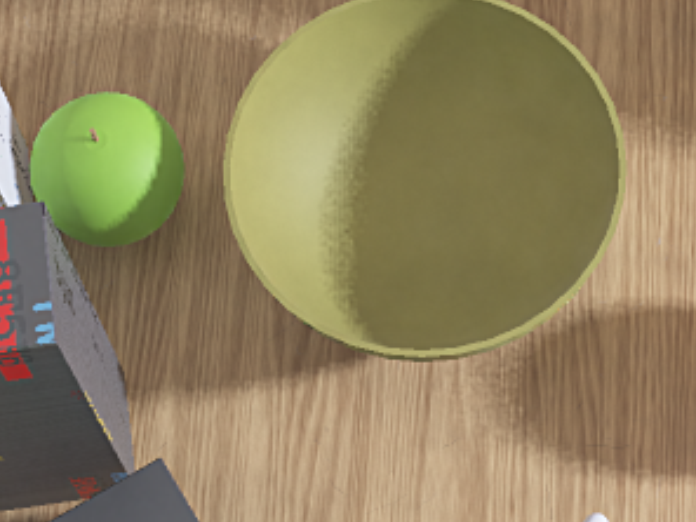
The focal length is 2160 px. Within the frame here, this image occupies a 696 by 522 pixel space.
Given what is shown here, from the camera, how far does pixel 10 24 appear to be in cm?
106.5

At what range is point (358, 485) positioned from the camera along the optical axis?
0.969 meters

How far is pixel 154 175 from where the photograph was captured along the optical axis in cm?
97.2

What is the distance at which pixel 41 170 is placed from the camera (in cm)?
97.6

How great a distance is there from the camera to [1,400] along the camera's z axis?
0.835 metres
